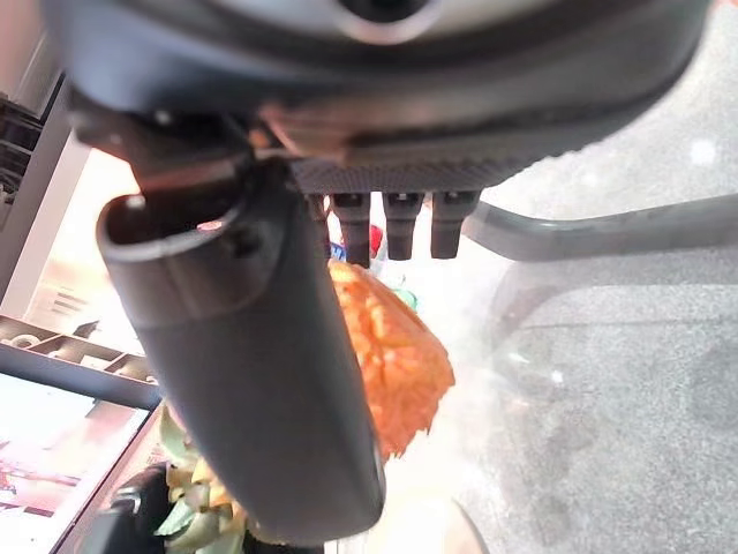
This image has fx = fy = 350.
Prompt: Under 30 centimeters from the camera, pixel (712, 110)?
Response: no

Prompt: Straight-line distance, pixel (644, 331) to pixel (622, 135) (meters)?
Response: 0.375 meters

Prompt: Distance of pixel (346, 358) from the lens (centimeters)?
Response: 6.8 centimeters

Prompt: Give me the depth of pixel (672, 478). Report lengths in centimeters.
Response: 40.3 centimeters

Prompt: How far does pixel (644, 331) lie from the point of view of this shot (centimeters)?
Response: 49.1 centimeters

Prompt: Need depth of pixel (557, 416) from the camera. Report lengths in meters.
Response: 0.562 meters

